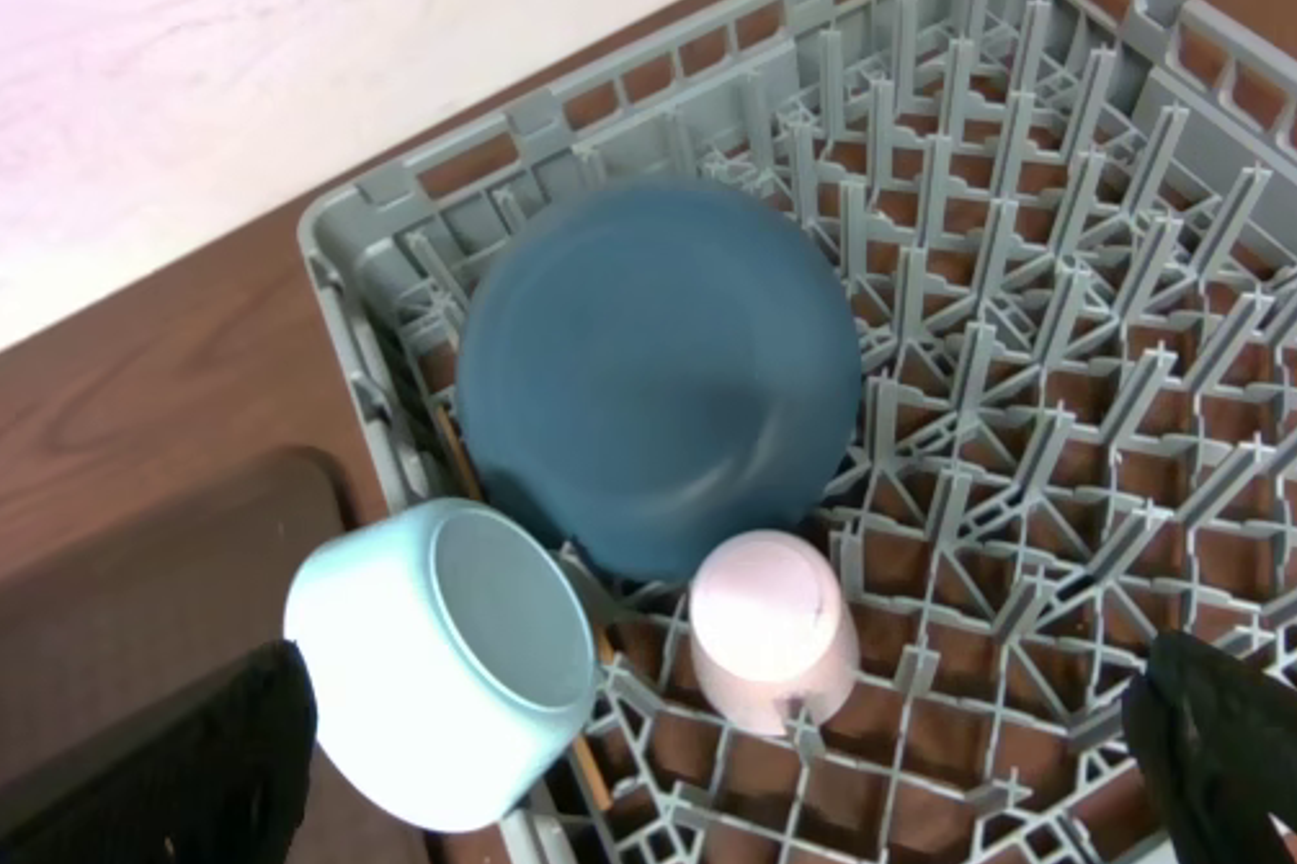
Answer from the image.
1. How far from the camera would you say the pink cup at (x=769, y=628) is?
30.6 cm
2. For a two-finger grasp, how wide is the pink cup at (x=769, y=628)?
6.1 cm
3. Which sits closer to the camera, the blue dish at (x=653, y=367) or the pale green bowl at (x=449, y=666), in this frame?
the pale green bowl
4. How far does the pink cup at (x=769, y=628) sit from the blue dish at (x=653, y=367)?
12.1 cm
